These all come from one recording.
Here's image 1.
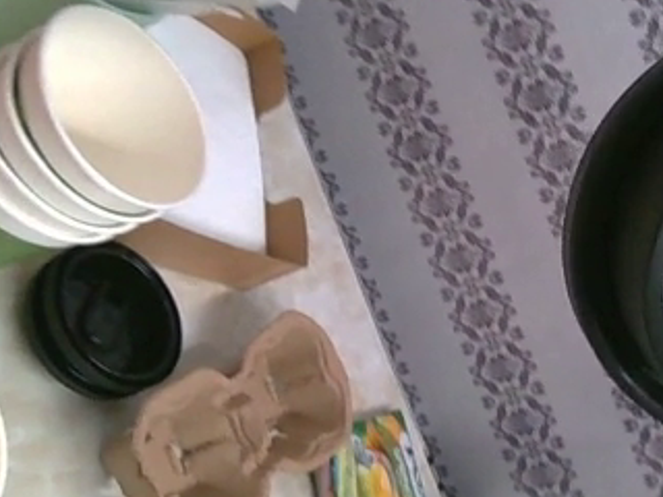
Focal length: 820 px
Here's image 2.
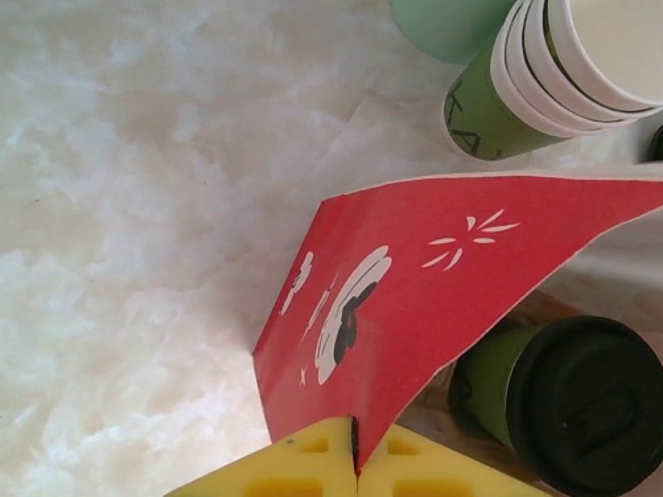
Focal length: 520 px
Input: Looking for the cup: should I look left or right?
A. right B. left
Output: A
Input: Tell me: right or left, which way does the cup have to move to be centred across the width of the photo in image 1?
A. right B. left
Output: A
